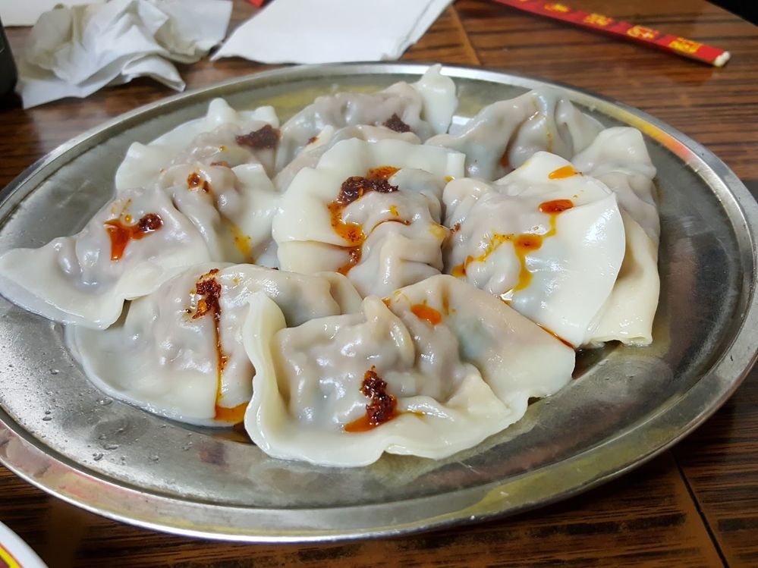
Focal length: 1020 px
the dumpling at <395, 375> max extent ... 90mm.
the dumpling at <395, 375> camera distance ... 285mm.
